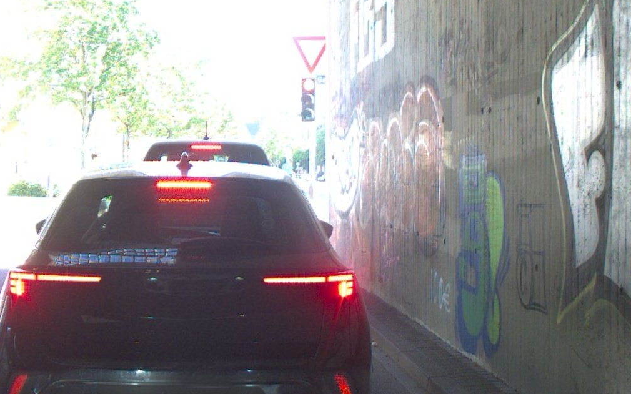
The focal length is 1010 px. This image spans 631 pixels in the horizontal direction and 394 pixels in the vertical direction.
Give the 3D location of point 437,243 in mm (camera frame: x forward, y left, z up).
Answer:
(9207, -1085, -393)

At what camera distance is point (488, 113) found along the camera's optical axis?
24.9 ft

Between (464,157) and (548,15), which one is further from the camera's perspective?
(464,157)

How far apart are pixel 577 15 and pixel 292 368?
288 centimetres

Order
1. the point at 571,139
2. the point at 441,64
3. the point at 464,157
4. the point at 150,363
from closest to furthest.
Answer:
the point at 150,363 < the point at 571,139 < the point at 464,157 < the point at 441,64

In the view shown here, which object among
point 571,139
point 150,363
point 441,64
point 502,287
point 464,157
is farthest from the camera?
point 441,64

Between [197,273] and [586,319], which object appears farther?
[586,319]

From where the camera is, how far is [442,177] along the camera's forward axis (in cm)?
900

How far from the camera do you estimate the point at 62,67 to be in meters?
58.1

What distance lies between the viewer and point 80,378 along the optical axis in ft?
14.6

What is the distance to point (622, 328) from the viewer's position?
5.37 metres

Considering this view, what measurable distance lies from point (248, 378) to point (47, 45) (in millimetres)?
54240

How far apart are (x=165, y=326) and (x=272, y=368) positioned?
0.49 metres

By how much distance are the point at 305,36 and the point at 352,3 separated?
6.04 metres

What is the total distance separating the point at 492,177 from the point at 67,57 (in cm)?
5446

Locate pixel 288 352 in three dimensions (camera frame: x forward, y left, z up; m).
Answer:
(4.38, 0.12, -0.64)

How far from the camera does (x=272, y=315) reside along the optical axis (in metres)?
4.32

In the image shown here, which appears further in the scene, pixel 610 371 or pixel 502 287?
pixel 502 287

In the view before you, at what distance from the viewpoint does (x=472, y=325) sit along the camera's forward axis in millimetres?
8125

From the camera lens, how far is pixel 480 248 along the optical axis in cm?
786

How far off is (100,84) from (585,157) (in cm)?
5420

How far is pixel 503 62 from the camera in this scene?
23.9 feet

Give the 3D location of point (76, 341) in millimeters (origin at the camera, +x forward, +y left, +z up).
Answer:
(4256, 1018, -590)
